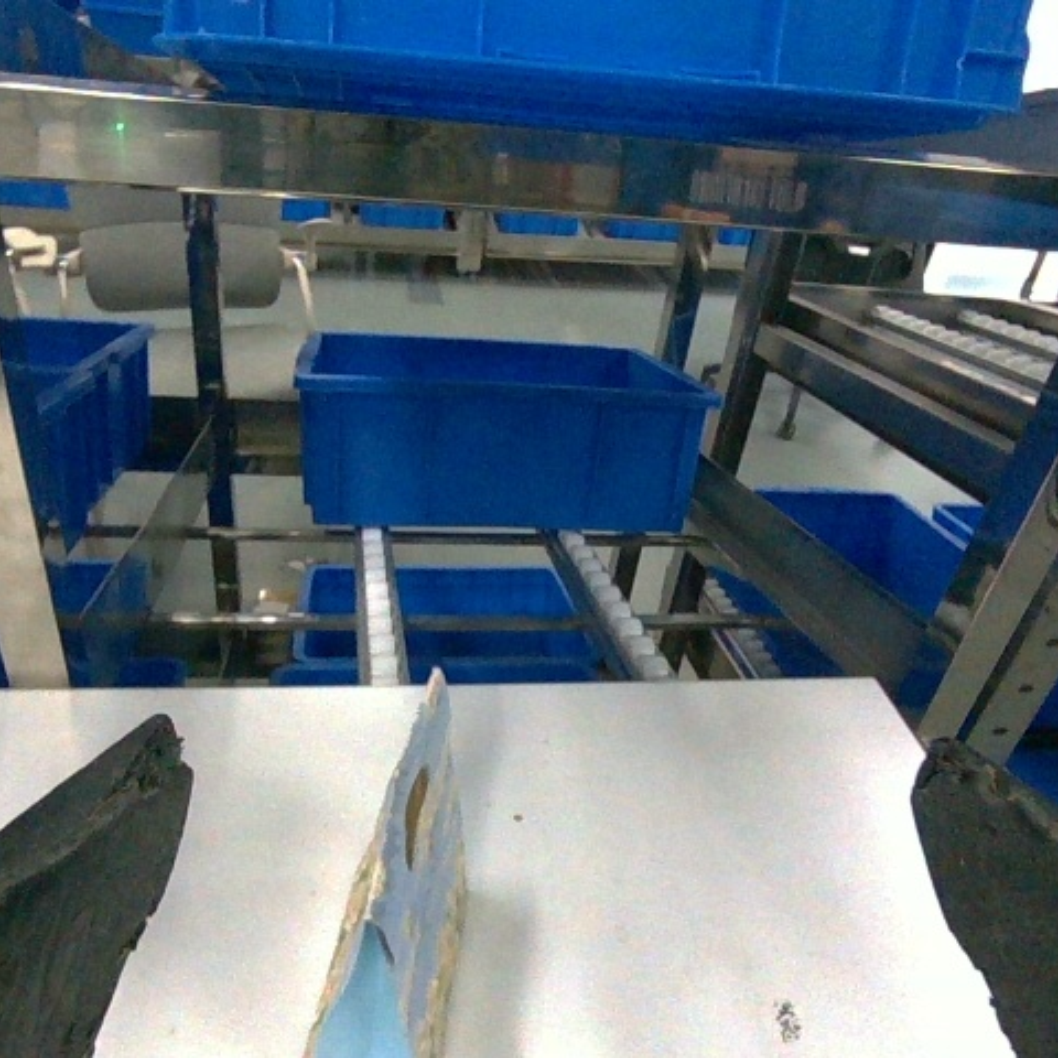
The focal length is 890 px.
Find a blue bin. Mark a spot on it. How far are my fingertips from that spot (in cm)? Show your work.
Where the fingertips would meet: at (552, 744), depth ≈ 10.1 cm
Blue bin: at (428, 430), depth ≈ 97.0 cm
Forward = object depth − fingertip depth = 97.0 − 10.1 = 86.9 cm
Right of the fingertips ≈ -5.8 cm
Down from the fingertips ≈ -14.7 cm
Distance = √(forward² + right² + down²) = √(86.9² + (-5.8)² + (-14.7)²) = 88.3 cm
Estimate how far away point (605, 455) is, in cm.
102.0
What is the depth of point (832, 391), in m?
1.029
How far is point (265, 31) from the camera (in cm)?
37.2
